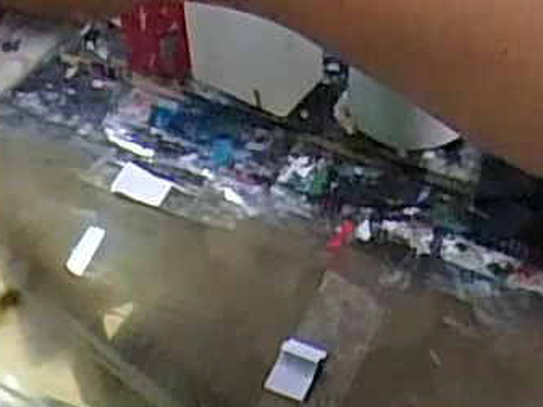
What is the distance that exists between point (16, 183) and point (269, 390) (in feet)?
0.876

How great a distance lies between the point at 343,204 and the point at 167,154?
147 mm

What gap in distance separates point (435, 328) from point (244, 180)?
0.627 ft

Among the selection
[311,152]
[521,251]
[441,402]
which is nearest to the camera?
[441,402]

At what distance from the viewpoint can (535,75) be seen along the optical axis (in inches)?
14.24

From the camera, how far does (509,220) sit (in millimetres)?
657

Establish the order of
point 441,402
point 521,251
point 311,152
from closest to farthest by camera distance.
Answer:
point 441,402, point 521,251, point 311,152

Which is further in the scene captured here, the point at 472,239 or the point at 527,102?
the point at 472,239

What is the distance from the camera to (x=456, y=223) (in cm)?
66.8

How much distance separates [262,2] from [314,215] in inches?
13.06

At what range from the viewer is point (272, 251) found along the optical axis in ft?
2.170

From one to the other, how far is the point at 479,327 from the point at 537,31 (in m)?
0.293

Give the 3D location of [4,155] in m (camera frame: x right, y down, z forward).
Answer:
(-0.208, -0.037, 0.719)

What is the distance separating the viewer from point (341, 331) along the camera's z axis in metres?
0.605

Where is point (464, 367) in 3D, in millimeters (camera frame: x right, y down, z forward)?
(125, 106, 585)

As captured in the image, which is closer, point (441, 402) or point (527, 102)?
point (527, 102)

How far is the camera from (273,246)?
25.93 inches

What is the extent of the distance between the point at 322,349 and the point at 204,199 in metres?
0.164

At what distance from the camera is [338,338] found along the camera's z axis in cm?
60.1

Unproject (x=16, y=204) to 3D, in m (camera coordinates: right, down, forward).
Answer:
(-0.194, 0.001, 0.701)

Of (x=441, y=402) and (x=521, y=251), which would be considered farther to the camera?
(x=521, y=251)

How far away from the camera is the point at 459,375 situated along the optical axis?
582 mm

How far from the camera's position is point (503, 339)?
597 mm
